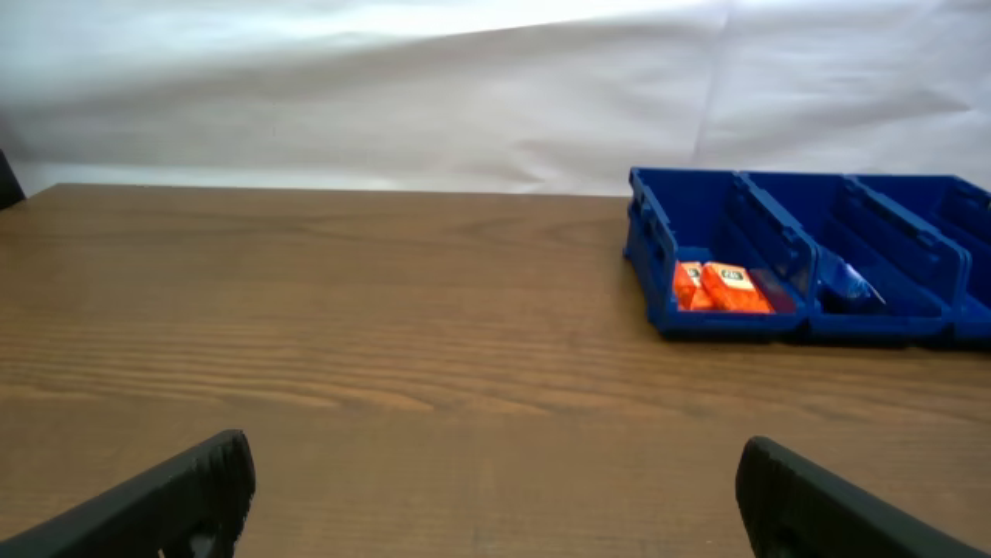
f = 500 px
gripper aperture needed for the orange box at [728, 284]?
I'd put it at 1.7 inches.

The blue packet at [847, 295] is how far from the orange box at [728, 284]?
Somewhere around 3.6 inches.

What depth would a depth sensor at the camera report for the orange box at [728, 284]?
It's roughly 15.0 inches from the lens.

